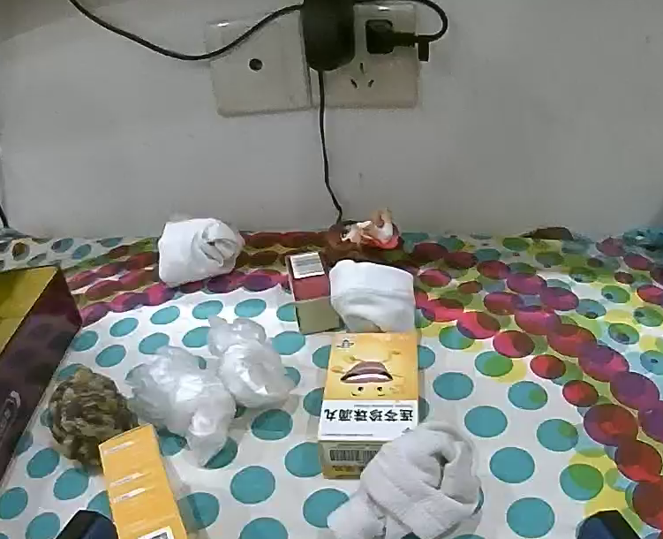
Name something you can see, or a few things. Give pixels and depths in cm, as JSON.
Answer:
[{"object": "rolled sock", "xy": [412, 488], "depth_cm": 21.6}]

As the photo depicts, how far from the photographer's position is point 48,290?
0.372 m

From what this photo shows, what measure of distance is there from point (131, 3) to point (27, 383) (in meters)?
0.323

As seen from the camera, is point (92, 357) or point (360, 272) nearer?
point (360, 272)

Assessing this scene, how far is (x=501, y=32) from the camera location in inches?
14.95

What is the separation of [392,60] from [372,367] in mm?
245

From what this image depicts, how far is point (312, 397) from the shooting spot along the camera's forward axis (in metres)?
0.322

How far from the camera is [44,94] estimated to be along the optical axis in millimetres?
473

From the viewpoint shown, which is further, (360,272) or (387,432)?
(360,272)

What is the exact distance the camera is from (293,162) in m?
0.474

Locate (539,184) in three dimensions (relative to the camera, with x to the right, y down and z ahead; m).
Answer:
(0.176, -0.077, 0.439)

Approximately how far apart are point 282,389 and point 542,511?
0.155 meters

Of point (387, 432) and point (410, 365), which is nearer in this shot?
point (387, 432)

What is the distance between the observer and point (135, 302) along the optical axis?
433 mm

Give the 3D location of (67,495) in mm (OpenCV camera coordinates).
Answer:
(-156, 125, 270)

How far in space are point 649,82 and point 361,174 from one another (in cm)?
25.9

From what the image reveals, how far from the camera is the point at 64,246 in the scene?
542mm

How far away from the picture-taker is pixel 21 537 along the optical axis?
0.802 feet
